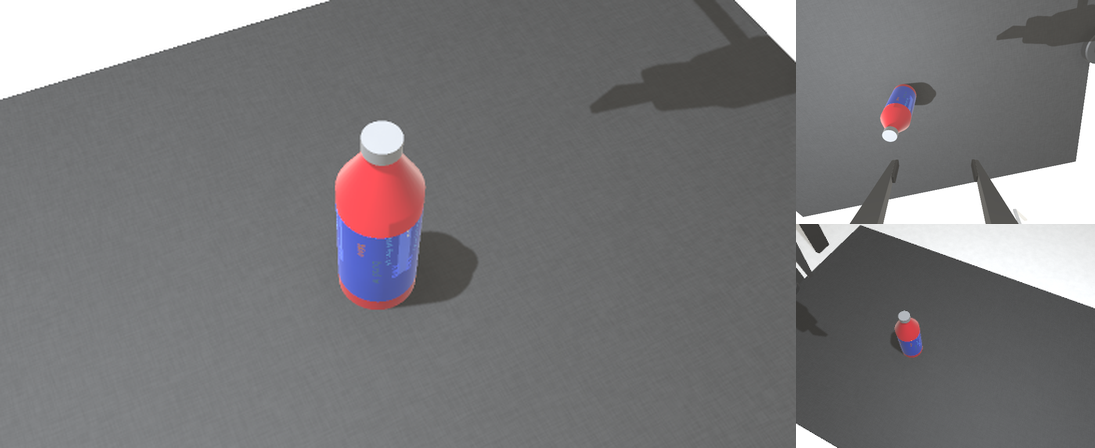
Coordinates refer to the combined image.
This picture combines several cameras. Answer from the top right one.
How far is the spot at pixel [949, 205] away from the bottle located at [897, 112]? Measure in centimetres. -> 213.7 centimetres
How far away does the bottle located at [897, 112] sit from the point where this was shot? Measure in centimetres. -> 40.0 centimetres
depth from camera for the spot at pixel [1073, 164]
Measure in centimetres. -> 192.2 centimetres
